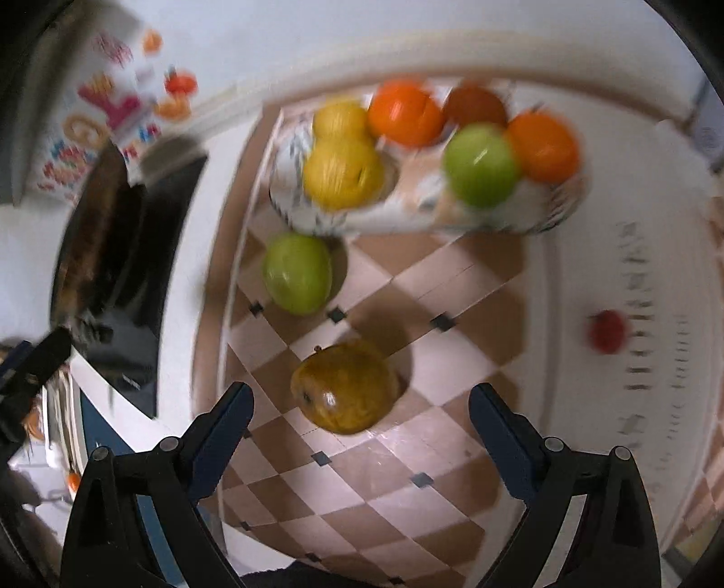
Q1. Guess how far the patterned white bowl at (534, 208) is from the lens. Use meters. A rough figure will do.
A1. approximately 0.17 meters

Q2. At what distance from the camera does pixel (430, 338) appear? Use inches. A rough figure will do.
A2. approximately 8 inches

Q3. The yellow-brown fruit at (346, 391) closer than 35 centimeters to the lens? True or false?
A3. true

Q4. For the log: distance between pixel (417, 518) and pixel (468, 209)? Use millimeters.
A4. approximately 242 millimeters

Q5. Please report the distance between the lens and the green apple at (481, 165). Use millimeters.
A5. approximately 144 millimeters

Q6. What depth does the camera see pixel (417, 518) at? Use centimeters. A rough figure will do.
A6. approximately 17 centimeters

